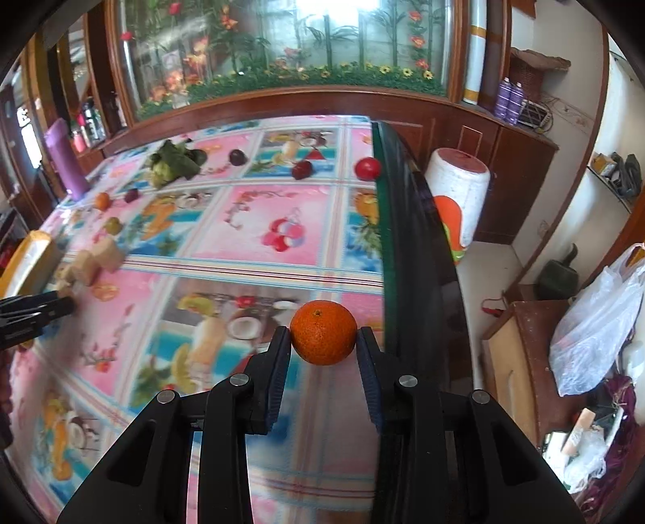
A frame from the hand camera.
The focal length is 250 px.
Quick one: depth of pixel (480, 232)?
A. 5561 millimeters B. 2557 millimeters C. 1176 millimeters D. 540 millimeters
C
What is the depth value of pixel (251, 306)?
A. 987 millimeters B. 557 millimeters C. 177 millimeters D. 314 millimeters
C
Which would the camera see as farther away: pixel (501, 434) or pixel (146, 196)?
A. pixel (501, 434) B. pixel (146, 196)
B
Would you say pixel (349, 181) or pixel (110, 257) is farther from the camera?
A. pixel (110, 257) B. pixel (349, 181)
B
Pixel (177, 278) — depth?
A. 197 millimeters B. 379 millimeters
A
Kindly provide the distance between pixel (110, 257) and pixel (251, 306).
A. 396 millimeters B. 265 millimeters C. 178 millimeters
C
